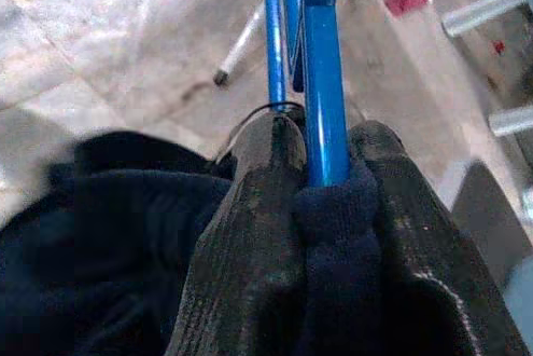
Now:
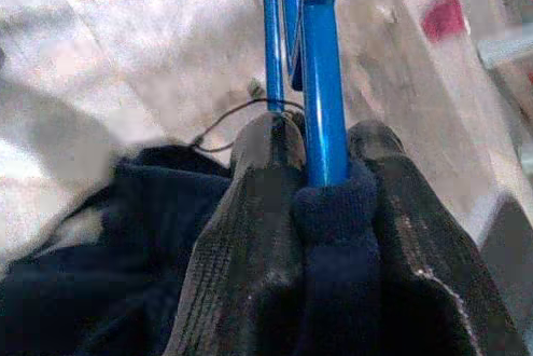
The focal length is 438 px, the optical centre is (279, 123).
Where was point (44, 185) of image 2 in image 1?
[7, 192]
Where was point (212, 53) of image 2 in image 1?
[173, 44]
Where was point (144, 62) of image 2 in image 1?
[101, 57]
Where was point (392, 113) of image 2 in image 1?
[362, 92]
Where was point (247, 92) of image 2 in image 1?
[213, 81]
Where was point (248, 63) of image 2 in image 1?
[211, 51]
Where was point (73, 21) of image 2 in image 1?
[22, 21]
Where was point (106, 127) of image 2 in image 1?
[66, 128]
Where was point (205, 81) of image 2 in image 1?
[167, 73]
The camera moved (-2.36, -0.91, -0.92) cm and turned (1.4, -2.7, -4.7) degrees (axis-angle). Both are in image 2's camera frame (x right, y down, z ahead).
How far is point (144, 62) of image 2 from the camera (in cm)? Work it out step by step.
Match in image 1: (101, 57)
Lens distortion: small
With the camera's turn undone = (101, 57) rotated by (-1.4, 2.7, 4.7) degrees = (131, 56)
Disparity in x = 131 − 144 = -13 px
Pixels from centre = 131 − 279 = -148 px
Depth = (focal length × move right − pixels from centre × move ahead) ÷ disparity = (438 × (-2.36) − (-148) × (-0.92)) ÷ (-13) = (-1033.68 − 136.16) ÷ (-13) = -1169.84 ÷ (-13) = 90.0 cm
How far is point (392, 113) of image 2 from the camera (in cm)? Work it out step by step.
Match in image 1: (362, 92)
Lens distortion: small
With the camera's turn undone = (362, 92) rotated by (-1.4, 2.7, 4.7) degrees = (385, 110)
Disparity in x = 385 − 392 = -7 px, too small to triangulate
Estimated depth ≈ 126.0 cm
